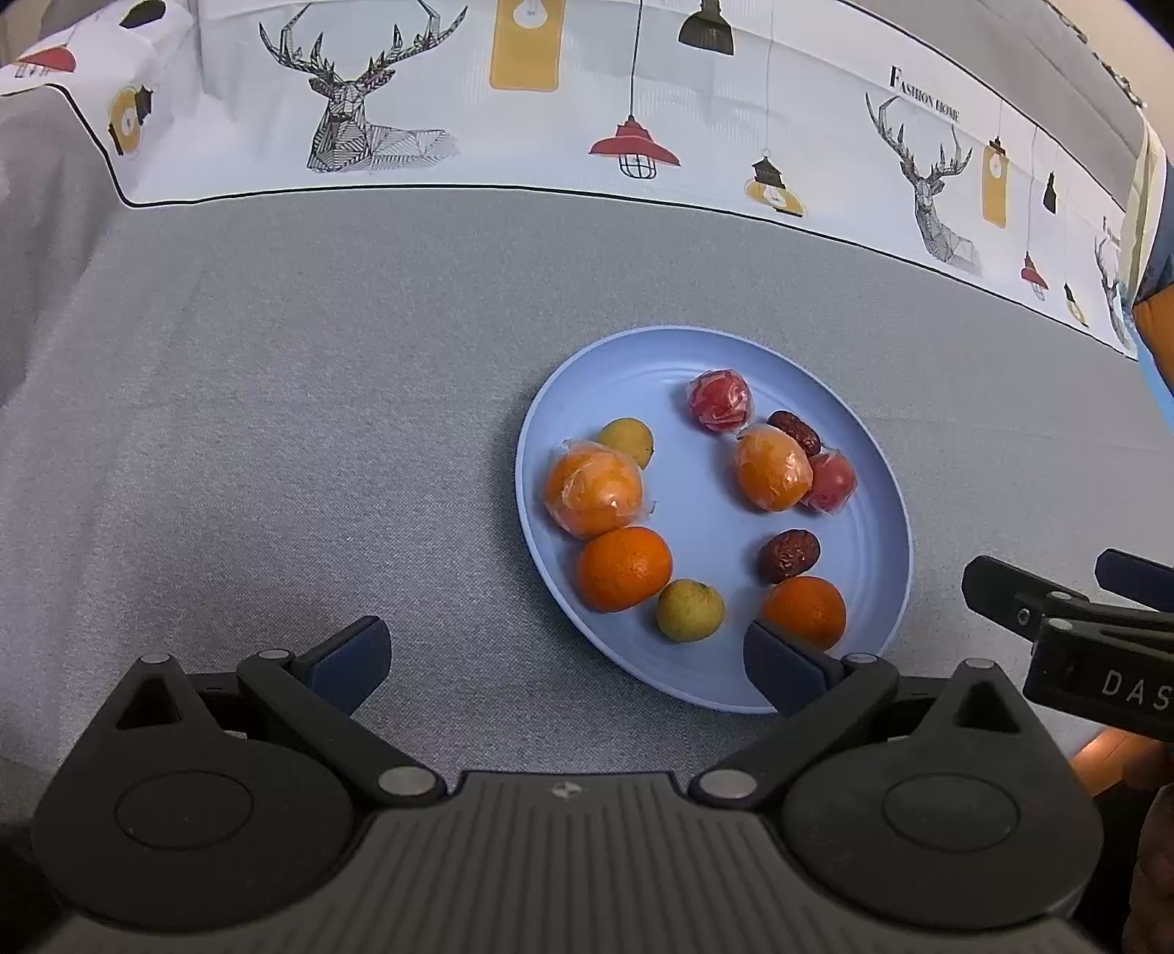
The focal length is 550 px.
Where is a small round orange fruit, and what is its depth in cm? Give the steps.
Location: (593, 494)
Opposite edges: (548, 477), (641, 508)
Size in the image = sqrt((641 - 548)**2 + (508 - 477)**2) = 98 px
Physical size ~ 3.9 cm
Depth = focal length * physical size / size in the image = 550 * 3.9 / 98 = 21.9 cm
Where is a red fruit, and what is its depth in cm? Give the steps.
Location: (719, 395)
Opposite edges: (688, 405), (751, 397)
Size in the image = sqrt((751 - 688)**2 + (405 - 397)**2) = 64 px
Physical size ~ 3.2 cm
Depth = focal length * physical size / size in the image = 550 * 3.2 / 64 = 27.5 cm
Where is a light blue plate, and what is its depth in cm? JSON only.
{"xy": [637, 372], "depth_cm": 27.9}
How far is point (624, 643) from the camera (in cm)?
20.6
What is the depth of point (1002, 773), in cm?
4.9
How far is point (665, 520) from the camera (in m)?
0.245
